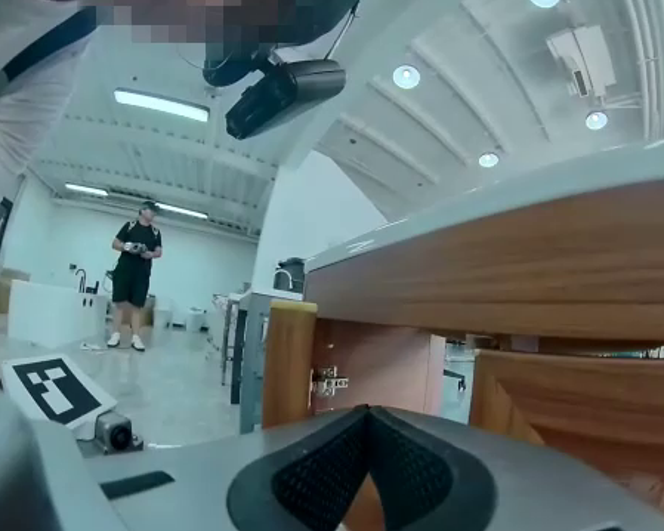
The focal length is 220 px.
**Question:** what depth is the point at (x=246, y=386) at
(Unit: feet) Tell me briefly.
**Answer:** Around 3.1 ft.

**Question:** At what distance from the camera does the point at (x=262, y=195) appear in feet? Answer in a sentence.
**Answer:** It's 13.8 ft away.

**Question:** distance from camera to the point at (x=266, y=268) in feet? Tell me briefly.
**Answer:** 9.7 ft from the camera.

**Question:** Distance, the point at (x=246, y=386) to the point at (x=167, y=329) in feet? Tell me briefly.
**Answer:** Best guess: 17.3 ft.

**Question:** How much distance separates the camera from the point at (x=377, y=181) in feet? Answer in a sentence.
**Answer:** It's 28.6 ft away.

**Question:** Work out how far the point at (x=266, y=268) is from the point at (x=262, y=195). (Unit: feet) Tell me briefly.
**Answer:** About 6.3 ft, straight-line.

